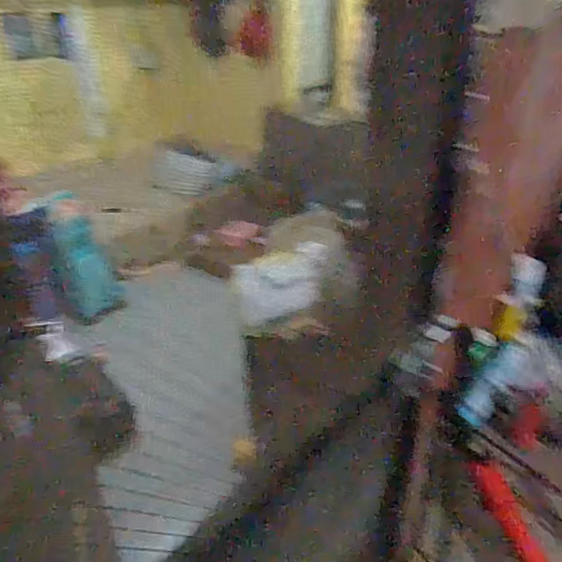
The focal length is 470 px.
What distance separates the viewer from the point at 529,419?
3.639 ft

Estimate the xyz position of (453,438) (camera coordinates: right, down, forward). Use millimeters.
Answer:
(429, 392, 1159)

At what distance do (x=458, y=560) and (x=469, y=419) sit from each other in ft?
1.612

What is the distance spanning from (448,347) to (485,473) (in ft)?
1.048

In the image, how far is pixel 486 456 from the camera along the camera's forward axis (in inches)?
44.01

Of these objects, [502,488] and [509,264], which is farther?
[509,264]

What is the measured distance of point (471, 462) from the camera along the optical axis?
3.816 ft

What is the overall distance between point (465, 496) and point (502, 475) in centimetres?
25.8

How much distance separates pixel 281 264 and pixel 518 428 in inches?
27.24

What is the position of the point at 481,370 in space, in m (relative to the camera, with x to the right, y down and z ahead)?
(0.505, 0.225, 1.174)

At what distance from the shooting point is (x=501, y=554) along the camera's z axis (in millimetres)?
1264

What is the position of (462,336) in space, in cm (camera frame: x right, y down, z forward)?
(45.4, 13.9, 116.8)

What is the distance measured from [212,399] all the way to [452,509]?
0.798 meters

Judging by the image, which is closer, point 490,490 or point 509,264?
point 490,490

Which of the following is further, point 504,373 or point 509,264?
point 509,264

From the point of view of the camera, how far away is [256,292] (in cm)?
109.7

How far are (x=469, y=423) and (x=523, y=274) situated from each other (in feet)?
1.421

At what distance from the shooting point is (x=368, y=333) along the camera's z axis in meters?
1.126

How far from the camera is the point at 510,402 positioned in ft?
3.749

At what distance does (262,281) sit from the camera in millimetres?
1101

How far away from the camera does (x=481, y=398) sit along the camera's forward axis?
1.141m
